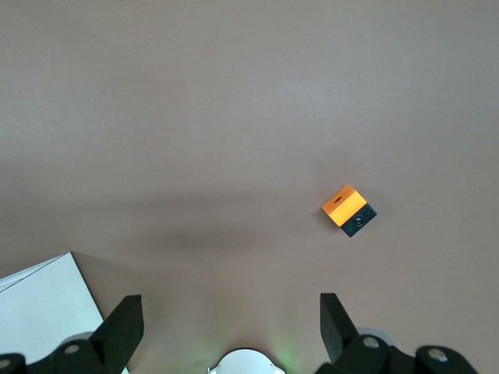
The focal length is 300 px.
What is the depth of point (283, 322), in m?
0.709
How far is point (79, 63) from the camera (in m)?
0.625
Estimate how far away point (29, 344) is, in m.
0.516
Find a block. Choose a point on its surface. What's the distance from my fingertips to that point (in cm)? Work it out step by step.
Where the fingertips would meet: at (231, 298), depth ≈ 16.4 cm
Block: at (347, 208), depth ≈ 58.0 cm
Forward = object depth − fingertip depth = 58.0 − 16.4 = 41.6 cm
Right of the fingertips ≈ 19.5 cm
Down from the fingertips ≈ -2.1 cm
Straight-line distance = √(forward² + right² + down²) = √(41.6² + 19.5² + (-2.1)²) = 46.0 cm
